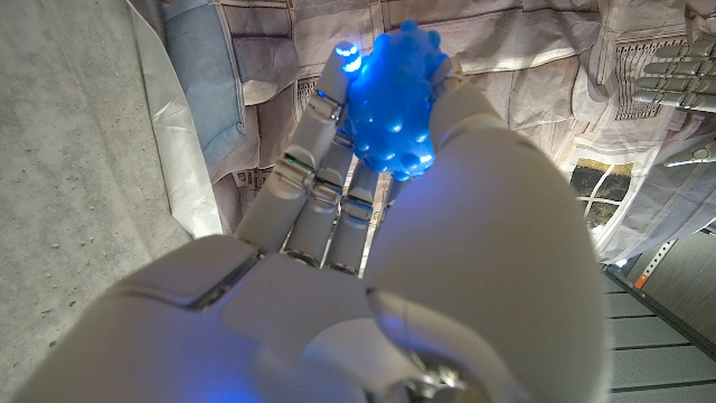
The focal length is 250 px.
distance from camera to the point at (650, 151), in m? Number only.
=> 0.735
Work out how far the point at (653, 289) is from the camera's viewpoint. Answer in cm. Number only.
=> 173.1
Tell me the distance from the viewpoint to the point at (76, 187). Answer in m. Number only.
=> 0.428
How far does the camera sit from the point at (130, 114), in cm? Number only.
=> 53.9
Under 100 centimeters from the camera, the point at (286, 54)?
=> Yep.
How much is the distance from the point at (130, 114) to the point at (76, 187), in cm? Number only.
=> 19.1
